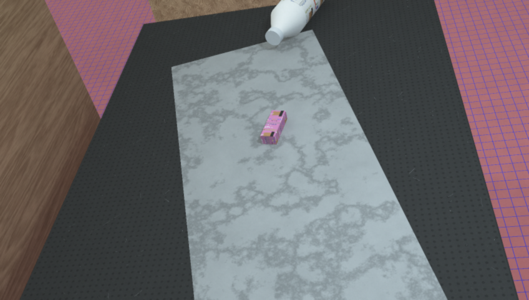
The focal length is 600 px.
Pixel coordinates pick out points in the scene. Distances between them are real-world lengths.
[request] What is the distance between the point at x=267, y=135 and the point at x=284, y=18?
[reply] 283 mm.
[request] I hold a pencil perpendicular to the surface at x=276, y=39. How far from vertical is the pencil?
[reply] 90 degrees.
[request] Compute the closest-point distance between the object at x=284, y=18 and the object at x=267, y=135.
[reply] 185 mm.
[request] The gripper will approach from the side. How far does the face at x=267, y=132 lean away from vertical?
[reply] 88 degrees.
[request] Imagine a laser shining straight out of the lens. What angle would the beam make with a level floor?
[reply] 40 degrees.
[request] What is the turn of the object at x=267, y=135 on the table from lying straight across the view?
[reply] 73 degrees.
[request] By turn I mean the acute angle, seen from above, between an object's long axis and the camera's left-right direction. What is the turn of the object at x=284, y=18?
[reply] 63 degrees.
